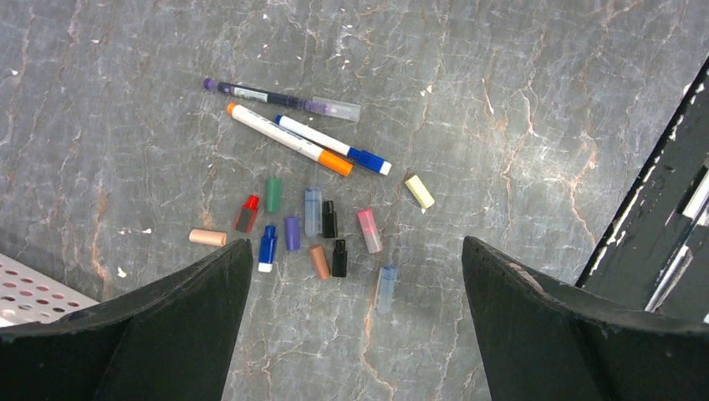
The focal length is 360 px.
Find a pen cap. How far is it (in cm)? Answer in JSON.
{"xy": [365, 216], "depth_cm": 32.6}
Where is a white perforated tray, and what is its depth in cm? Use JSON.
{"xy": [38, 300], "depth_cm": 29.5}
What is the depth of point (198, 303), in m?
0.099
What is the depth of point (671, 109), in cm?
32.8
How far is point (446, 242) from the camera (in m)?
0.335
